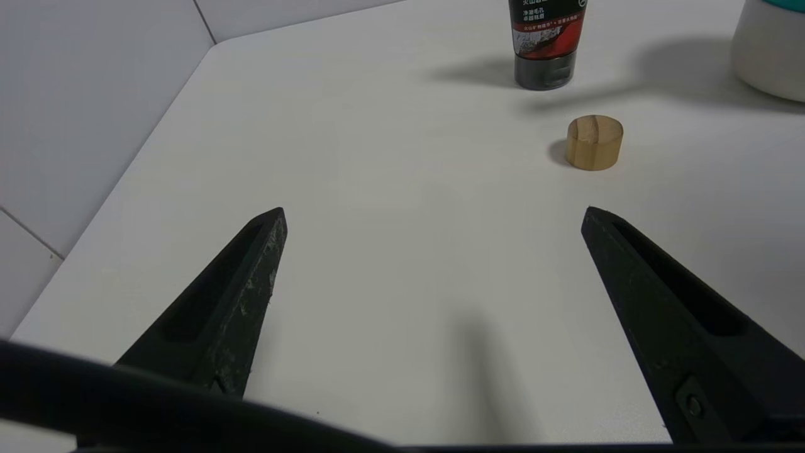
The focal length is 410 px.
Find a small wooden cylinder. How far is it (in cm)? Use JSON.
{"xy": [595, 143], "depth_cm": 24.1}
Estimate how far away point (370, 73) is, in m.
0.406
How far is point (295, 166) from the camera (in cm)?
31.7
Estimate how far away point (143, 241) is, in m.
0.288
